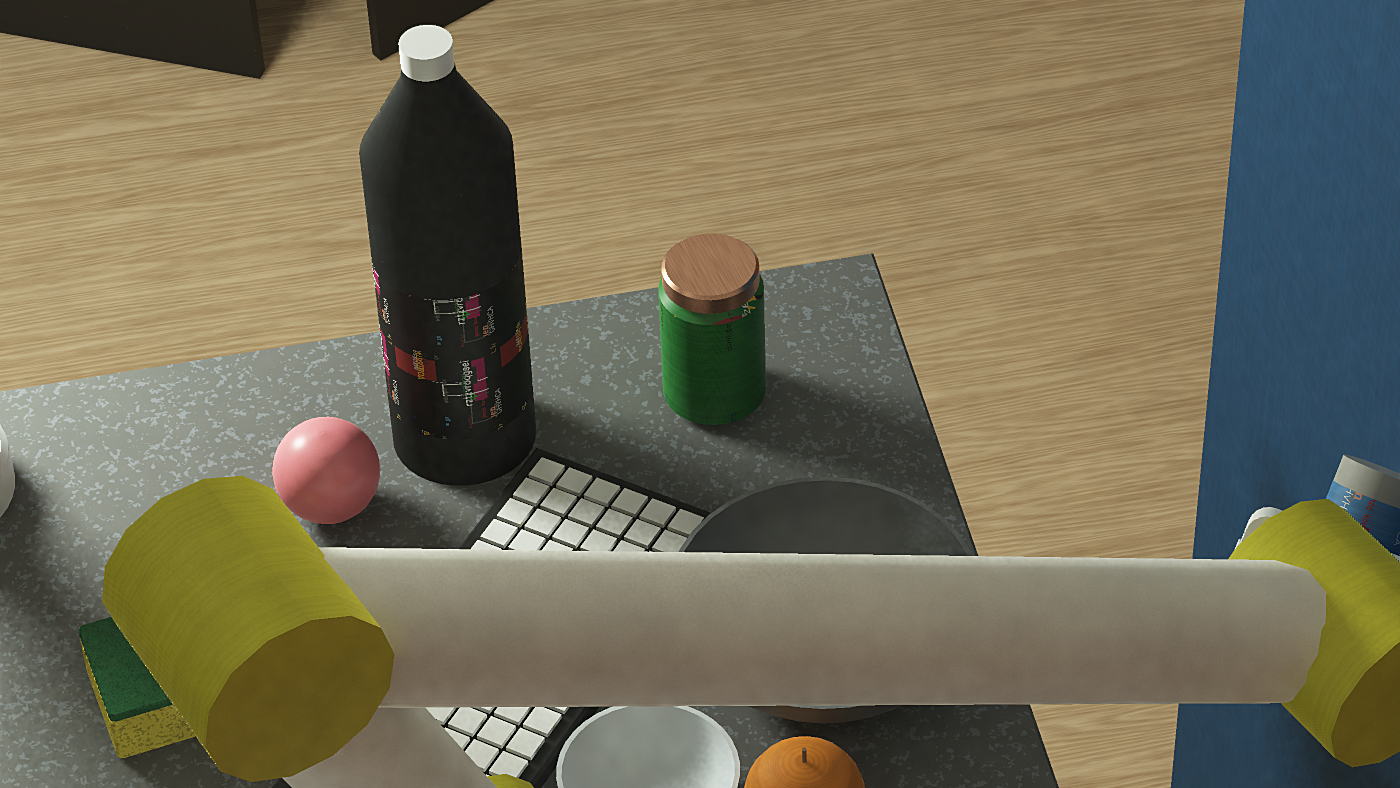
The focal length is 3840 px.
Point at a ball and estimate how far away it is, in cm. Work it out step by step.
Location: (326, 470)
Endpoints: (272, 470), (379, 470)
Apparent size = 379 - 272 = 107 px
Physical size ≈ 6.3 cm
Distance = focal length × physical size / apparent size = 3840 × 6.3 / 107 = 226.1 cm
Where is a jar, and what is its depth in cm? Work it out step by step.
Location: (712, 329)
Endpoints: (709, 233), (715, 424)
Apparent size = √((715 - 709)² + (424 - 233)²) = 191 px
Physical size ≈ 11.9 cm
Distance = focal length × physical size / apparent size = 3840 × 11.9 / 191 = 239.2 cm
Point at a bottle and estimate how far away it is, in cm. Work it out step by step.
Location: (448, 271)
Endpoints: (372, 263), (521, 246)
Apparent size = √((521 - 372)² + (263 - 246)²) = 150 px
Physical size ≈ 8.7 cm
Distance = focal length × physical size / apparent size = 3840 × 8.7 / 150 = 222.7 cm
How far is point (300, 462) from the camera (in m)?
2.26
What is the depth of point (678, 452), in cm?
234.1
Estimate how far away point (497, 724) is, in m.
2.17
